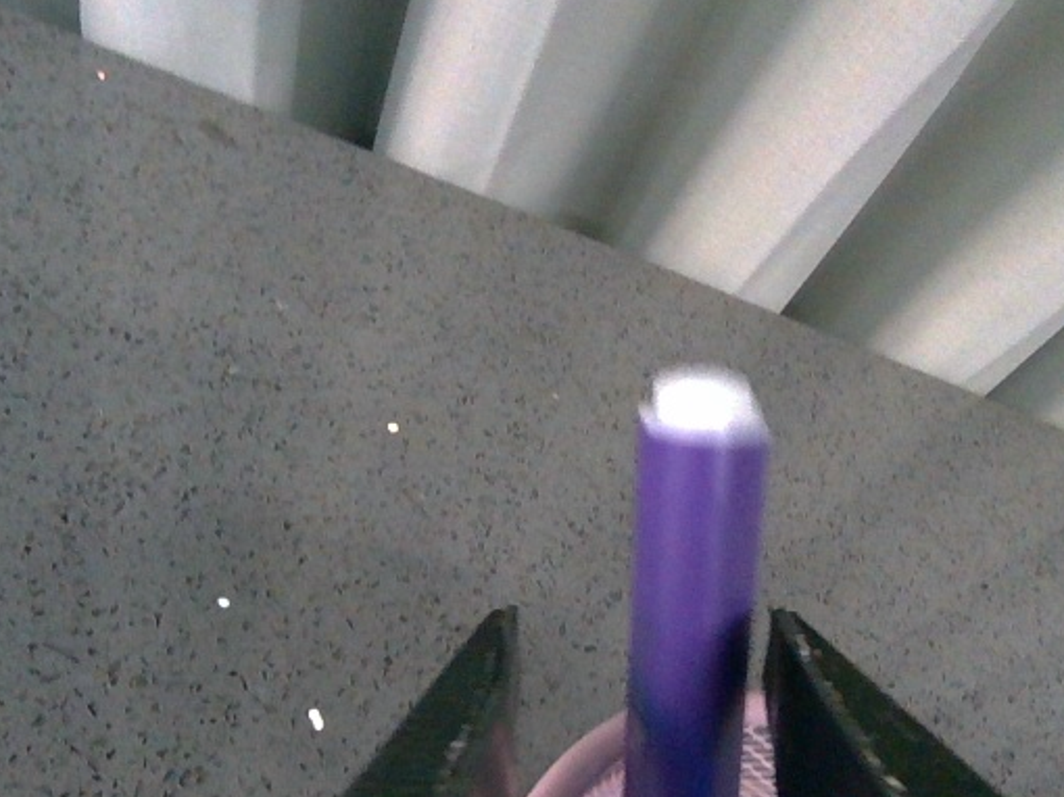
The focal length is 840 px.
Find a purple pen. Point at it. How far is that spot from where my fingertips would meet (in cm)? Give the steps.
Where the fingertips would meet: pixel (631, 642), depth ~ 10.2 cm
Purple pen: pixel (706, 443), depth ~ 8.7 cm
Forward = object depth - fingertip depth = 8.7 - 10.2 = -1.5 cm
Right of the fingertips ~ 0.7 cm
Down from the fingertips ~ -2.4 cm
Total distance = sqrt(forward**2 + right**2 + down**2) = sqrt((-1.5)**2 + 0.7**2 + (-2.4)**2) = 2.9 cm
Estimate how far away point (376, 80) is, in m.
0.349
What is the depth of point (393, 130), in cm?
34.5
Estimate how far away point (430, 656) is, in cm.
21.1
